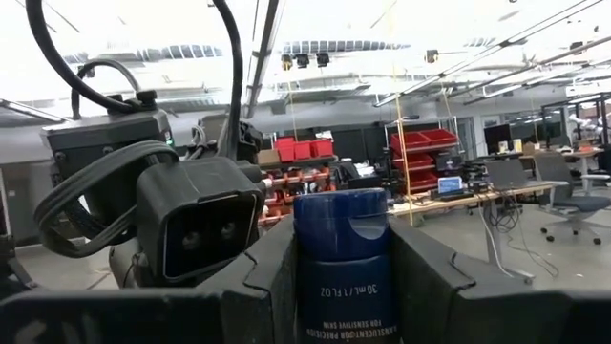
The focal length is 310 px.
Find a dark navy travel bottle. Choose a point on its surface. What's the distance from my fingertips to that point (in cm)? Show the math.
Where the fingertips would meet: at (336, 226), depth ≈ 10.9 cm
Dark navy travel bottle: at (347, 313), depth ≈ 8.1 cm
Ahead = object depth - fingertip depth = 8.1 - 10.9 = -2.8 cm
Right of the fingertips ≈ 0.0 cm
Down from the fingertips ≈ 1.9 cm
Straight-line distance = sqrt(ahead^2 + right^2 + down^2) = sqrt((-2.8)^2 + 0.0^2 + 1.9^2) = 3.4 cm
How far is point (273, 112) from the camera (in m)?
5.050
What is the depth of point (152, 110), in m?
0.193
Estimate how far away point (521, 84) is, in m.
5.303
